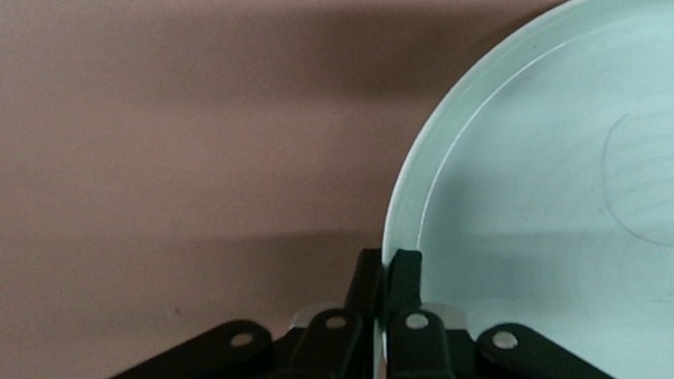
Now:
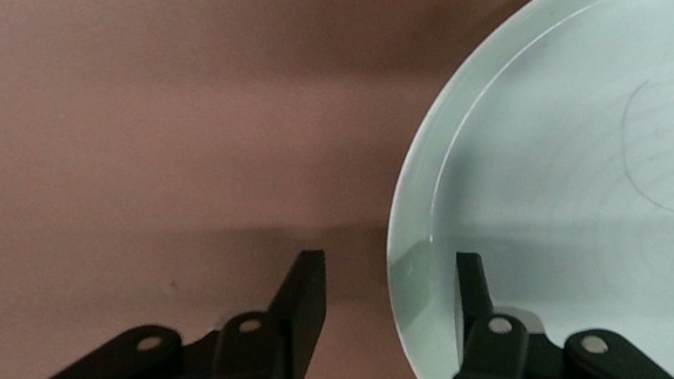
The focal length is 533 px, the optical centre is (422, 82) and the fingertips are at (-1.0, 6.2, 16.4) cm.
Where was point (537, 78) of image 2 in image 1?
[522, 108]
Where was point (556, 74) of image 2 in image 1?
[545, 102]
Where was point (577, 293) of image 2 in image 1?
[559, 320]
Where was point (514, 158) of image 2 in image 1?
[499, 184]
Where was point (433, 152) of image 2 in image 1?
[424, 173]
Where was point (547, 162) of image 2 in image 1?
[531, 189]
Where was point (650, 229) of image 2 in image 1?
[629, 259]
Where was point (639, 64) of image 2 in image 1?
[619, 98]
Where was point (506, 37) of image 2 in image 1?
[491, 67]
